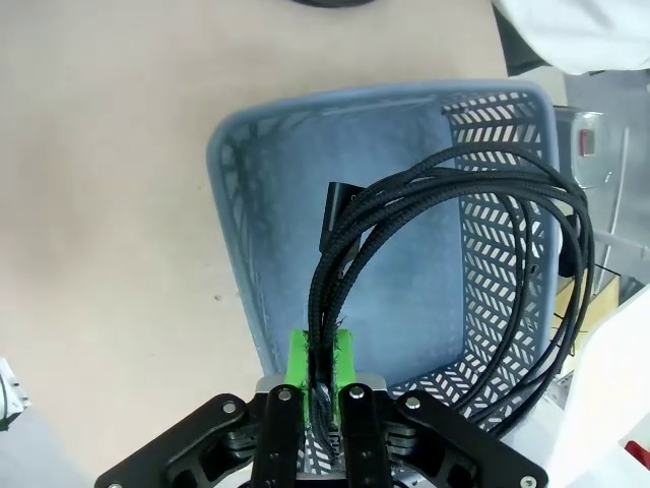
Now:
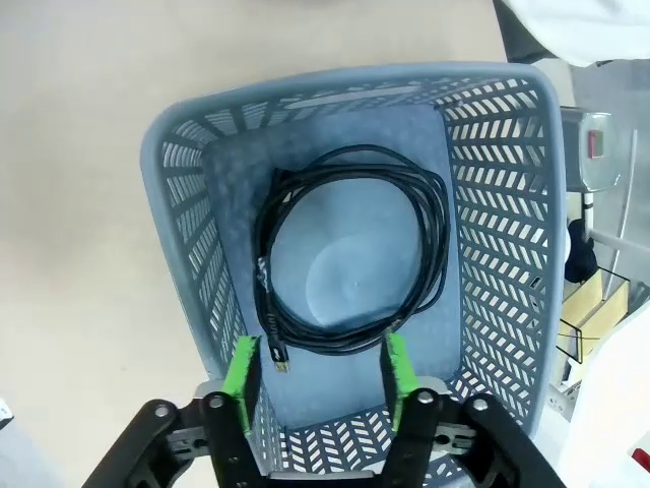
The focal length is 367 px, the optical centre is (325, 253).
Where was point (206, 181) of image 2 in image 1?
[238, 177]
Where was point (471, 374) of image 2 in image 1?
[474, 356]
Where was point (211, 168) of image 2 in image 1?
[241, 165]
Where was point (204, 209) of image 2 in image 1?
[240, 203]
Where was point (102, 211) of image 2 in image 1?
[135, 205]
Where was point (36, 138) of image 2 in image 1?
[68, 134]
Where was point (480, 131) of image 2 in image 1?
[484, 135]
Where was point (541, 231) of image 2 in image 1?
[538, 224]
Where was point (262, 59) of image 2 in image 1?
[289, 66]
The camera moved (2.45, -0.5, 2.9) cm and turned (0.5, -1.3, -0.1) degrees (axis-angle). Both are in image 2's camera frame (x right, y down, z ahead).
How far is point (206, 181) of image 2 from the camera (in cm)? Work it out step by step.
In image 1: (238, 177)
Lens distortion: small
With the camera's turn undone = (238, 177) rotated by (-0.5, 1.3, 0.1) degrees = (247, 181)
Shift in x = 247 - 206 = 41 px
Pixels from centre = 247 - 325 = -78 px
Depth = (focal length * move right - pixels from centre * move ahead) / shift = (367 * 2.45 - (-78) * 2.9) / 41 = (899.15 - (-226.2)) / 41 = 1125.35 / 41 = 27.4 cm
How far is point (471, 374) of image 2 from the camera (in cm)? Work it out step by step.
In image 1: (474, 356)
Lens distortion: too large to triangulate
Depth by eye: about 34.7 cm
